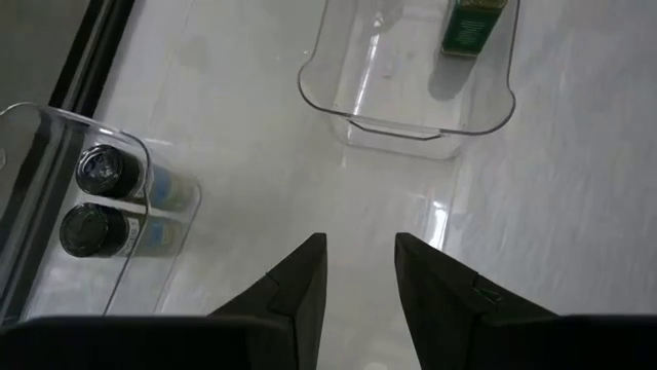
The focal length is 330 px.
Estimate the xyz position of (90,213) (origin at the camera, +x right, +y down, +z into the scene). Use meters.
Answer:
(-0.195, 0.020, 0.267)

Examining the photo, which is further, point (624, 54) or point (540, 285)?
point (624, 54)

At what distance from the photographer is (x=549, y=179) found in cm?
33.1

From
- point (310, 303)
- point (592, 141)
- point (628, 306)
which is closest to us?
point (310, 303)

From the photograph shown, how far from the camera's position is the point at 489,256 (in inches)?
12.79

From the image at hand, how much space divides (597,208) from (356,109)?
260mm

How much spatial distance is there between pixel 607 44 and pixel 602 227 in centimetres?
19.7

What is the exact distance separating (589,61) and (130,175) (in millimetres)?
468

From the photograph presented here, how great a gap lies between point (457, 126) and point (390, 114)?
72 millimetres

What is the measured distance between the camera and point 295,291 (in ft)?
0.219

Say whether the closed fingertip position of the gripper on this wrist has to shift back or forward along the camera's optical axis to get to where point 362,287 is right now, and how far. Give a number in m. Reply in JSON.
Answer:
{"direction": "forward", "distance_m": 0.225}

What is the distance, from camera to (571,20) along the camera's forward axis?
361 mm

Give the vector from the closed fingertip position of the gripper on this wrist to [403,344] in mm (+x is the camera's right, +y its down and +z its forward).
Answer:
(60, 132, 210)

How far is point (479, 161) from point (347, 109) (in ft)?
0.499

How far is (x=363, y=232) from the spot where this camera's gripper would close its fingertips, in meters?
0.238

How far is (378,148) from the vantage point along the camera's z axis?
360 millimetres

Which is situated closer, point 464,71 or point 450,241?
point 450,241

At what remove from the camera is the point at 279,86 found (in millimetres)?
390

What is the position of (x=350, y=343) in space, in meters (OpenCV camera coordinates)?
(0.019, 0.153, 0.326)

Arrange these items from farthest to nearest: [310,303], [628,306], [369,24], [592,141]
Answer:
[369,24] → [592,141] → [628,306] → [310,303]

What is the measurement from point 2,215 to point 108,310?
0.502ft

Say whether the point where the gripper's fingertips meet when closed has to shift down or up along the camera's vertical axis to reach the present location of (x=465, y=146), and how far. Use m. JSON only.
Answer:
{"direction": "up", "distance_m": 0.063}

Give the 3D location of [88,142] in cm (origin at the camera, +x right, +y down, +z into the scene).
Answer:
(-30.0, -5.7, 40.7)

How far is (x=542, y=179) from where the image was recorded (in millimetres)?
332

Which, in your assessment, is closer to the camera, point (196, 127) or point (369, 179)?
point (369, 179)

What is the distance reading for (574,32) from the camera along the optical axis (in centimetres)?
35.8

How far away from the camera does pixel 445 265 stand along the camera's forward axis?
8.0cm
